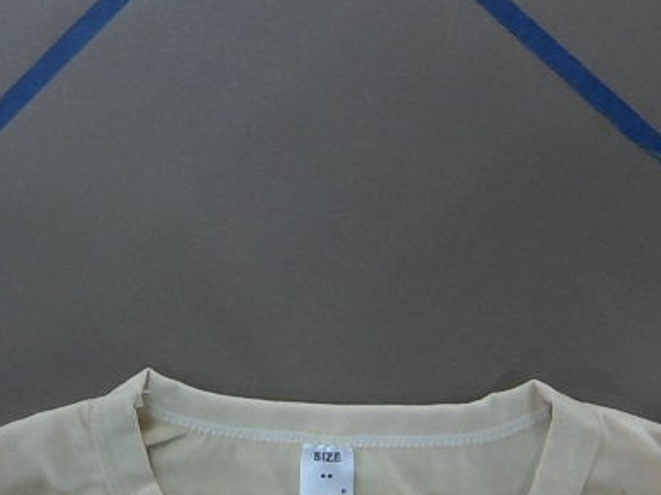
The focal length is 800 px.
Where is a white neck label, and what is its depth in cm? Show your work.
Pixel: (327, 471)
Endpoints: (301, 475), (352, 475)
Size in the image = 352 - 301 = 51 px
Real size ≈ 2.0 cm
Depth = focal length * real size / size in the image = 800 * 2.0 / 51 = 31.4 cm
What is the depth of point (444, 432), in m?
0.300
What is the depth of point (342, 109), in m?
0.323
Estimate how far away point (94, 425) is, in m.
0.314
